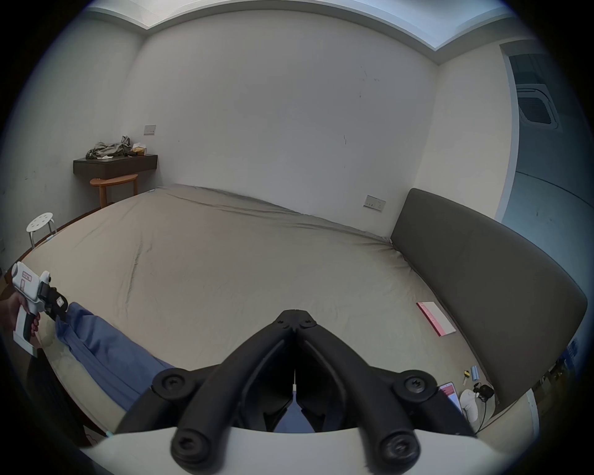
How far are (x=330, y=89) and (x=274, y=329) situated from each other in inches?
58.37

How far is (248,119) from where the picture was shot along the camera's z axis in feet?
3.623

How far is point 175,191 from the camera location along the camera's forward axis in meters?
1.120

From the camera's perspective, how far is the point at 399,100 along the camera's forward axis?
0.959 m

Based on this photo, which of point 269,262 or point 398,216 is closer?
point 269,262

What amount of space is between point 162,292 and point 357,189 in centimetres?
135.9

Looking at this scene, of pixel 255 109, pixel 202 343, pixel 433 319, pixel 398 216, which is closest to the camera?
pixel 202 343

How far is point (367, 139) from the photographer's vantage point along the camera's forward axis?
3.717 ft

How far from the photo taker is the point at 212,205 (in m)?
1.039

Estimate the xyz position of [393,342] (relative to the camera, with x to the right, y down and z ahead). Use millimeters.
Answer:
(310, 337, 448)

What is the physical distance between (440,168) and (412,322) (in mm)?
1087

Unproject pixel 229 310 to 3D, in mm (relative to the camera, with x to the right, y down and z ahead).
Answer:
(-186, 197, 431)

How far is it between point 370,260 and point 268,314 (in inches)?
27.67

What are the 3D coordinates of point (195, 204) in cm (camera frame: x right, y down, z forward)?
(-65.3, -21.4, 99.5)

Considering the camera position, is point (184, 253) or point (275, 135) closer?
point (184, 253)

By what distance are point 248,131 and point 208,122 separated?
372mm

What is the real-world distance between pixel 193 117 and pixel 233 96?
1.283ft

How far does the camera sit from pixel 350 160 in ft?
3.963

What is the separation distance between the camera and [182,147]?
1.183 meters

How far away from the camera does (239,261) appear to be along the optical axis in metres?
0.635

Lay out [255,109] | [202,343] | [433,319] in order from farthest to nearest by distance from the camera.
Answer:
[255,109] > [433,319] > [202,343]

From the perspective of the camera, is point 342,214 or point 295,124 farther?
point 342,214

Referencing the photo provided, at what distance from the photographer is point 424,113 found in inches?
38.41
